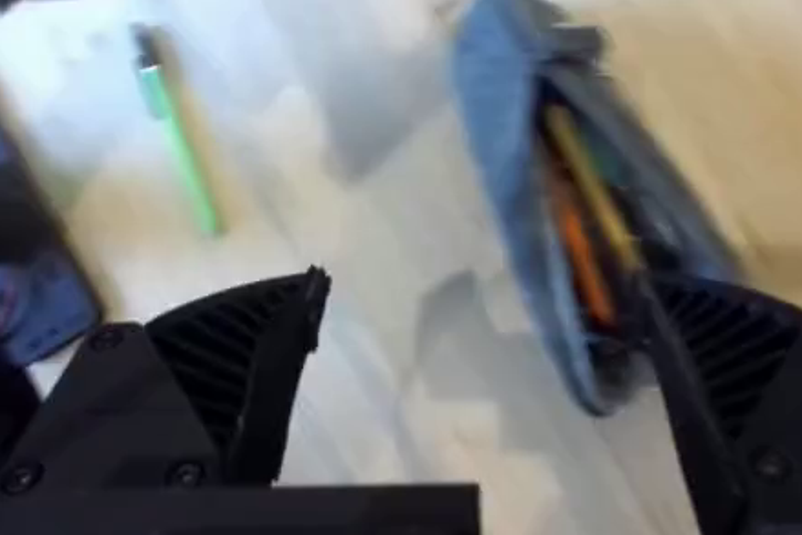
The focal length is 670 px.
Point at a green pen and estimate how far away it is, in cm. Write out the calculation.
Position in the image: (154, 84)
Endpoints: (134, 26), (208, 234)
Span in the image = √((208 - 134)² + (234 - 26)²) = 221 px
Actual span ≈ 14.8 cm
Distance = focal length × actual span / span in the image = 670 × 14.8 / 221 = 44.9 cm
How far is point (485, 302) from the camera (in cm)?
41.1
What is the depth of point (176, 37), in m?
0.441
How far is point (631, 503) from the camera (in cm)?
39.6
